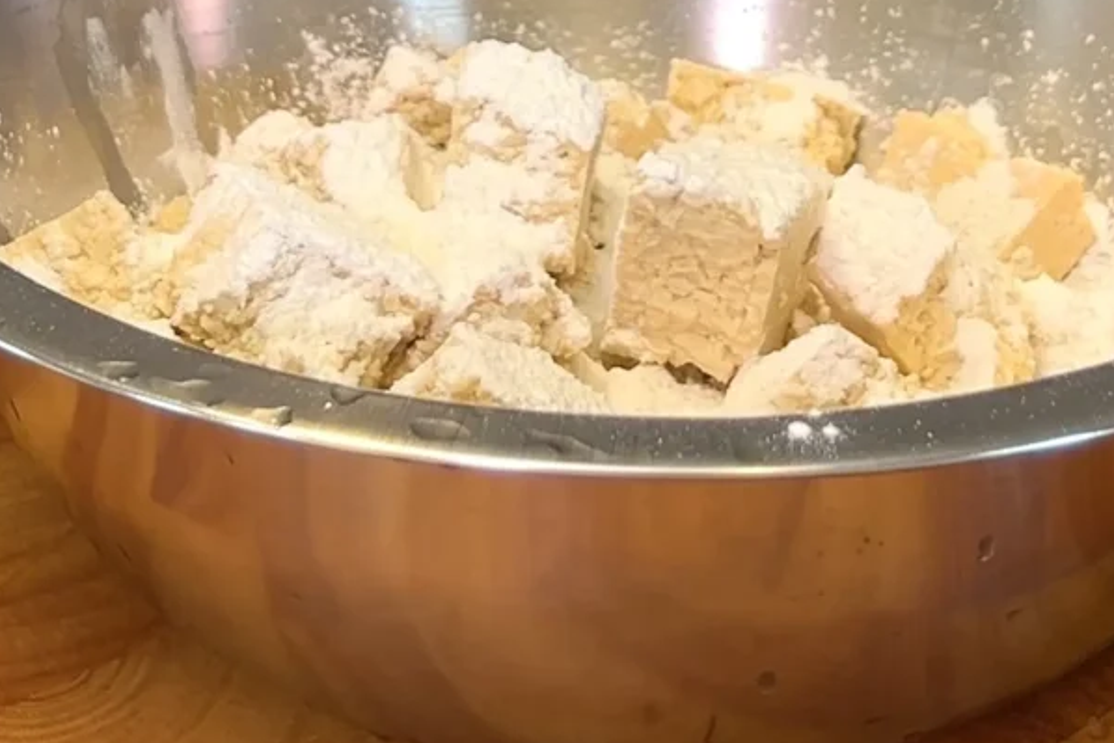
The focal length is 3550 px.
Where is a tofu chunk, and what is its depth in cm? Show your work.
Location: (293, 283)
Edges: (176, 237), (416, 334)
Size in pixels = √((416 − 176)² + (334 − 237)²) = 259 px
Real size ≈ 4.1 cm
Distance from the camera = focal length × real size ÷ size in pixels = 3550 × 4.1 ÷ 259 = 56.2 cm
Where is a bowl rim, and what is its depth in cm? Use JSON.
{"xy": [665, 449], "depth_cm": 46.9}
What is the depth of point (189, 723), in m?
0.54
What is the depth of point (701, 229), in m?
0.57
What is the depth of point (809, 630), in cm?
49.9
